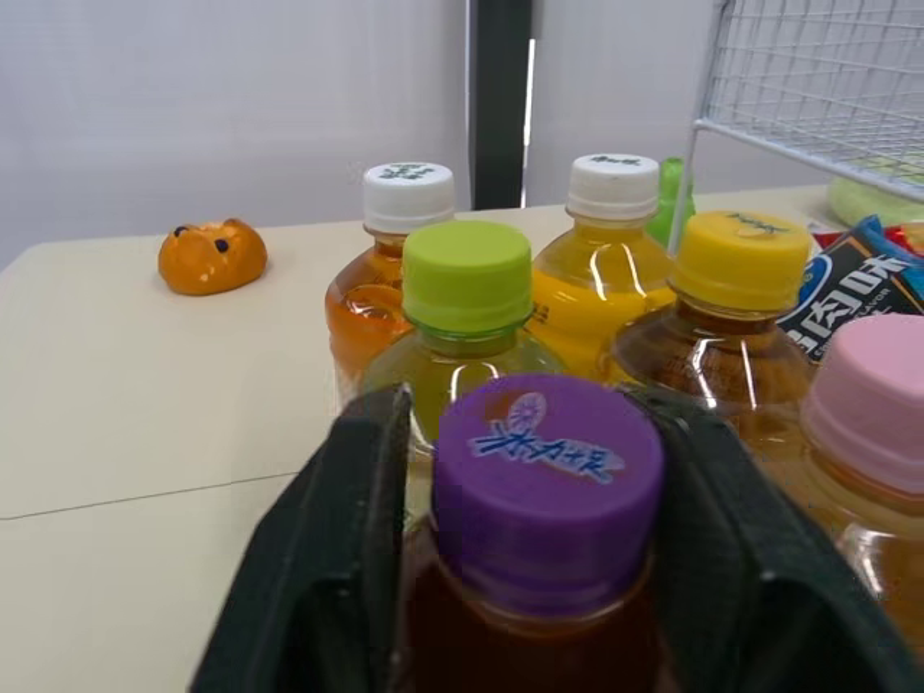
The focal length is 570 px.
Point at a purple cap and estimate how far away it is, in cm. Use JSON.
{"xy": [550, 465], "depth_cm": 7.2}
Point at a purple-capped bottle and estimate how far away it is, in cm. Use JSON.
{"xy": [527, 566], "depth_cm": 6.7}
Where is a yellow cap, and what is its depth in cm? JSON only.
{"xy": [739, 259], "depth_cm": 11.9}
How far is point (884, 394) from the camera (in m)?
0.083
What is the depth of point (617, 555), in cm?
6.8
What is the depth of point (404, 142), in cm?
72.2
